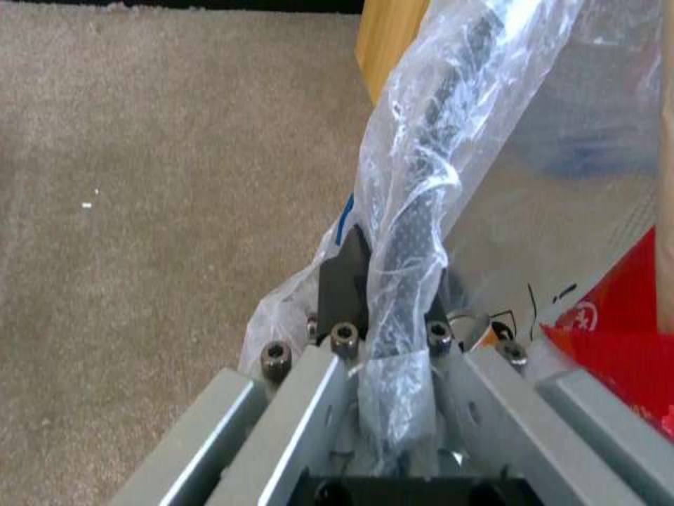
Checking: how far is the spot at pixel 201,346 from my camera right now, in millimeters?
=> 433 mm.
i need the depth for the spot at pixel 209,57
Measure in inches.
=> 26.5 in.
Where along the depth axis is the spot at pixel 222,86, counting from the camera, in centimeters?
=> 64.6 cm.
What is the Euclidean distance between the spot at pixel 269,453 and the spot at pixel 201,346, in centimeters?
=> 40.4 cm.
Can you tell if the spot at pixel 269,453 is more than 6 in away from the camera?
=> No.
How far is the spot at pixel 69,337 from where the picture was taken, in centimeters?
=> 40.5 cm.
